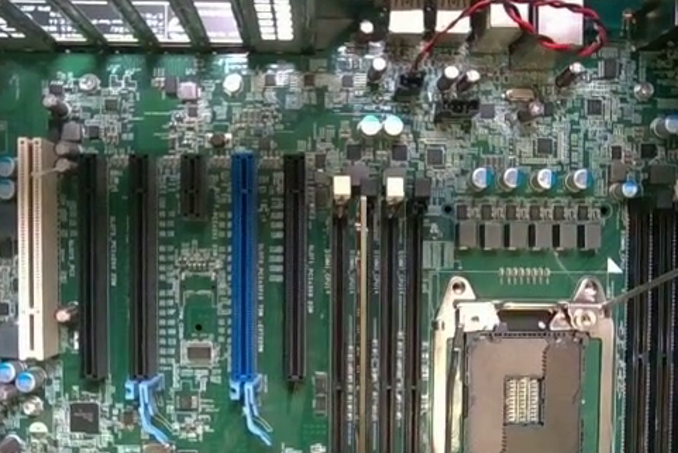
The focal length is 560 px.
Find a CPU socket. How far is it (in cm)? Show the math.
Location: (522, 401)
Edge pixels: (430, 403), (613, 403)
Apparent span = 613 - 430 = 183 px
Real span ≈ 7.9 cm
Depth = focal length × real span / apparent span = 560 × 7.9 / 183 = 24.2 cm
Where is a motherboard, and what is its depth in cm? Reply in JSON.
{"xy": [193, 131], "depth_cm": 22.9}
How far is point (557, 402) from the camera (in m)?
0.233
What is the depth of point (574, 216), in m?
0.233
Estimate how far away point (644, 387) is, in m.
0.231
